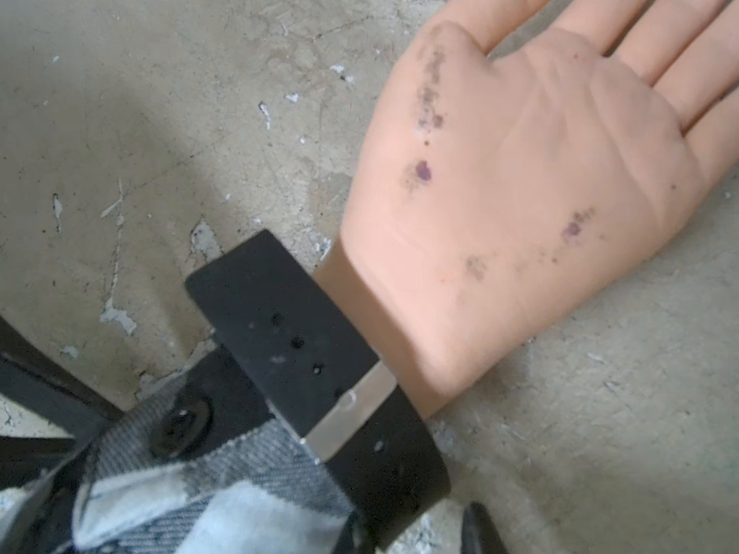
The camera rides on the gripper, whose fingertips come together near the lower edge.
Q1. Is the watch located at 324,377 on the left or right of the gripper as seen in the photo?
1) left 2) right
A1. 1

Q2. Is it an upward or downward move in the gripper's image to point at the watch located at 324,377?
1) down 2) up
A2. 2

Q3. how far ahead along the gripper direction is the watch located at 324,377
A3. 6 mm

